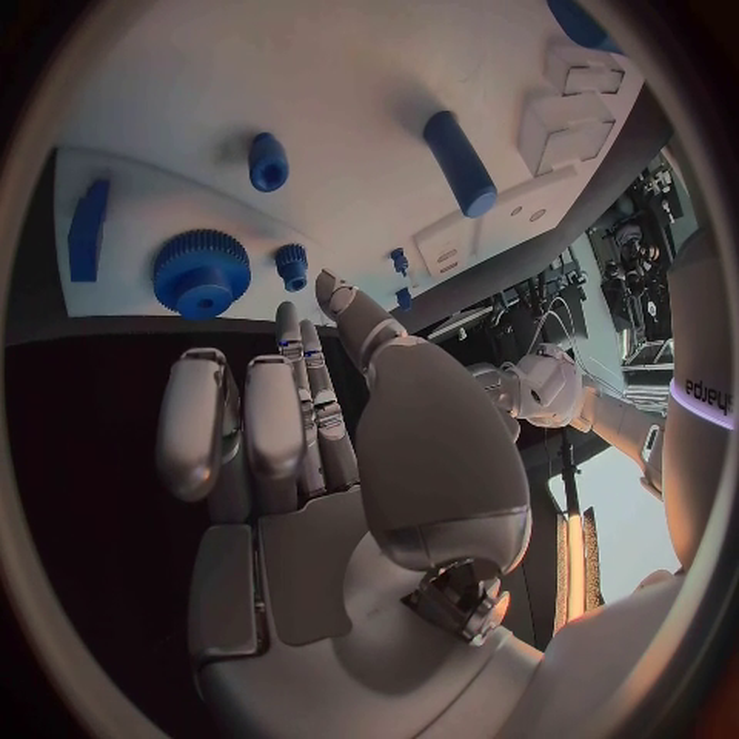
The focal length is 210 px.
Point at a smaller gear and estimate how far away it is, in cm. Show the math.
Pixel: (291, 262)
Edges: (277, 273), (307, 263)
Size in pixels = √((307 − 277)² + (273 − 263)²) = 32 px
True size ≈ 2.1 cm
Distance = focal length × true size ÷ size in pixels = 210 × 2.1 ÷ 32 = 13.8 cm
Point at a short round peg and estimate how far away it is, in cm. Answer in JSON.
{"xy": [270, 159], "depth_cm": 4.9}
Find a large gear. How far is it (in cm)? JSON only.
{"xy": [200, 276], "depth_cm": 8.8}
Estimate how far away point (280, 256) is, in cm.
12.6
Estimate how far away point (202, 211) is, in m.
0.071
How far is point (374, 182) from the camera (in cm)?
10.1
